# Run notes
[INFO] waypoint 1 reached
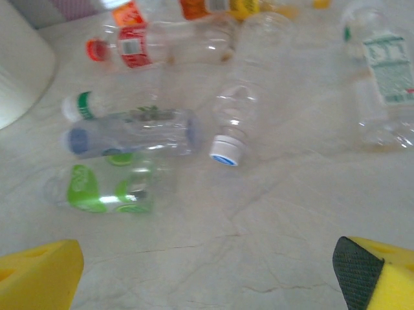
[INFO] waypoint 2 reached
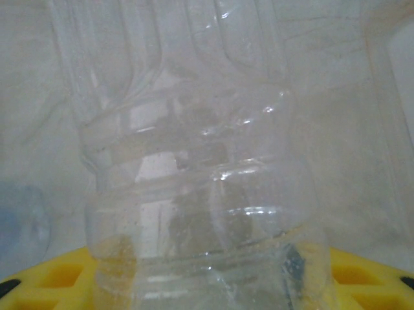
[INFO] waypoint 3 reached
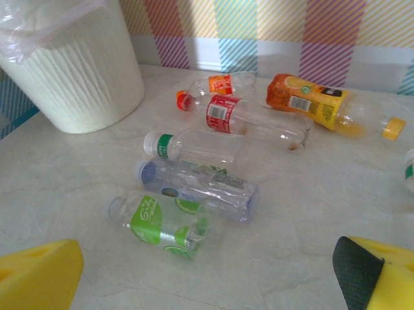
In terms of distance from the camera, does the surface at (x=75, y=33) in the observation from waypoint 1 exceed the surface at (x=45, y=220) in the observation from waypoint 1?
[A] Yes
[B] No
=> A
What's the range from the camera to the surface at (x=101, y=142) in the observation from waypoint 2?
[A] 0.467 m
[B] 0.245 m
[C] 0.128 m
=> C
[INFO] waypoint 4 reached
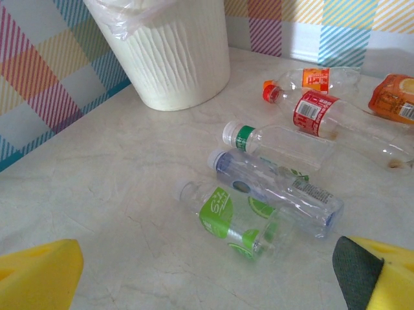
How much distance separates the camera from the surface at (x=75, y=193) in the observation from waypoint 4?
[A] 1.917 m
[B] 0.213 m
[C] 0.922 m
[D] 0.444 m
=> D
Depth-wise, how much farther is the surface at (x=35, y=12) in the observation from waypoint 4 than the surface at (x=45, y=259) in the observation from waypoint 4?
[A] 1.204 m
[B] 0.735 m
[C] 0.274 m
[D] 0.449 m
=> D
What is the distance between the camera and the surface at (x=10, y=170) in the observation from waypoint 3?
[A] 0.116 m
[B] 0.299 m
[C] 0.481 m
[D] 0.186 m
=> C
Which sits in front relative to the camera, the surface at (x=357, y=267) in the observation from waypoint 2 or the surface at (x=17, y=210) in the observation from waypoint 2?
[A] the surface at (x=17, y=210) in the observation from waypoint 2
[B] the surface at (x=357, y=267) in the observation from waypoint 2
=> B
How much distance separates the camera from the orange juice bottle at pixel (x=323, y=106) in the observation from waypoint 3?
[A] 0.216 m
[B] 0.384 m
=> B
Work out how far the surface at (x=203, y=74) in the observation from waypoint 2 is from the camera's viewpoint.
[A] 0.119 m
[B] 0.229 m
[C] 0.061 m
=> A
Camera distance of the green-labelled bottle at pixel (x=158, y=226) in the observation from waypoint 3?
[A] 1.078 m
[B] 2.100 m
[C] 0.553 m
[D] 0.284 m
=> D
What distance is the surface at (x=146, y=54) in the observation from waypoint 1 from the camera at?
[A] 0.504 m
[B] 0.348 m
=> B
